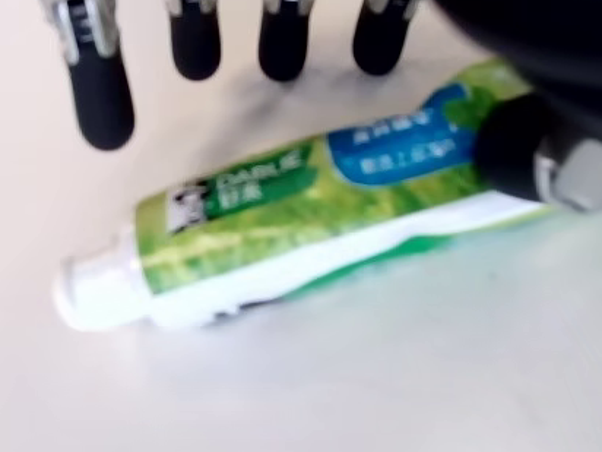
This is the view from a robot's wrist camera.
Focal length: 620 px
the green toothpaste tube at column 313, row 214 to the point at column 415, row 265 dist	0.027 metres
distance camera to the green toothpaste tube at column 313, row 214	0.119 metres
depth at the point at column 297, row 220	0.120 metres
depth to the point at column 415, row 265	0.131 metres
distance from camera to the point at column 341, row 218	0.119 metres
